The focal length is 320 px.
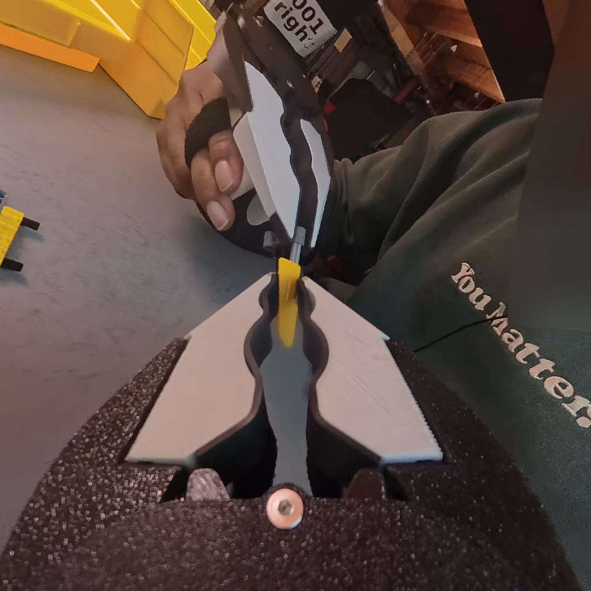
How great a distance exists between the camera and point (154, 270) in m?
0.216

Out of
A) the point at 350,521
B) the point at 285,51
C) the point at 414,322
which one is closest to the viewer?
the point at 350,521

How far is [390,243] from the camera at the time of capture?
0.348 metres

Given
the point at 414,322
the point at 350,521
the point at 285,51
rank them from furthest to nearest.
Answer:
1. the point at 414,322
2. the point at 285,51
3. the point at 350,521

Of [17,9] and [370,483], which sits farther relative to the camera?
[17,9]

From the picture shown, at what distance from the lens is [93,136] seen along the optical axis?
0.263 m

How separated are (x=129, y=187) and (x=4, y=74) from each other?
108mm

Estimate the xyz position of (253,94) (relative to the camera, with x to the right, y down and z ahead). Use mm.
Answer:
(-21, -100, 163)

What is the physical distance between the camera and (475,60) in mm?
4988

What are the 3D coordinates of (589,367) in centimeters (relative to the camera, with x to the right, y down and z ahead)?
(17.0, 4.2, 18.3)

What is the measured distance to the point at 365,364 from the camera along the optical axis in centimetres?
8.6

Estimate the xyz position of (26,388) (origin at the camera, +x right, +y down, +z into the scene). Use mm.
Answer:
(-107, 37, 123)

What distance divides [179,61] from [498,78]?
4.827 meters

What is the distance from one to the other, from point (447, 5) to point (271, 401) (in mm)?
6483

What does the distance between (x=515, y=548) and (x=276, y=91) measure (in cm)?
22.6

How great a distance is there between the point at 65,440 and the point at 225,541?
11.1 centimetres

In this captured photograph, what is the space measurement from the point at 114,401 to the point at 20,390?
8.1 centimetres

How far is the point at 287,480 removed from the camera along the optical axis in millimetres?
184

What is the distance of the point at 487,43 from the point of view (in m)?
3.581

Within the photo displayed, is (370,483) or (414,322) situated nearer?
(370,483)

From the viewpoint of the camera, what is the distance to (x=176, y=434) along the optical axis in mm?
66

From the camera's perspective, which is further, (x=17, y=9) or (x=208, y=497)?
(x=17, y=9)

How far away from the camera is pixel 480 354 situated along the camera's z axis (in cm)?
22.0
